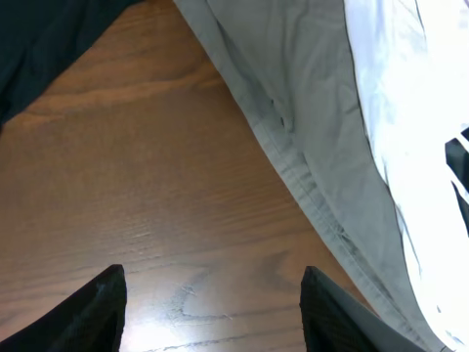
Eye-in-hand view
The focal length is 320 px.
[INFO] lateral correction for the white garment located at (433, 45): right
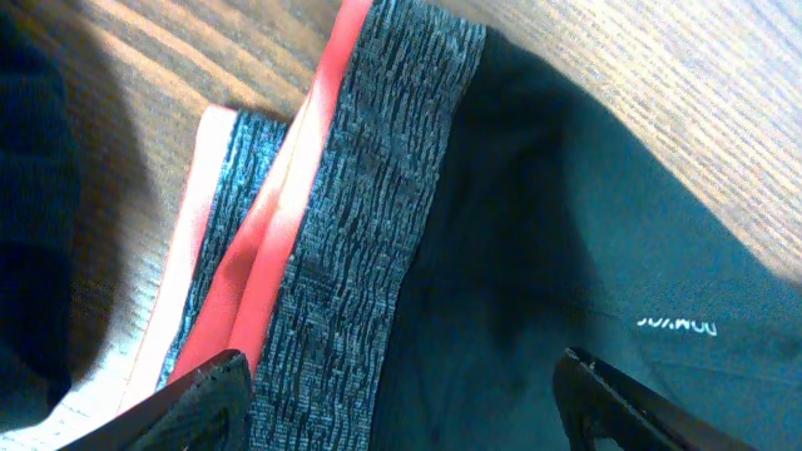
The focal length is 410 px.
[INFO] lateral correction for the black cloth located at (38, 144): left
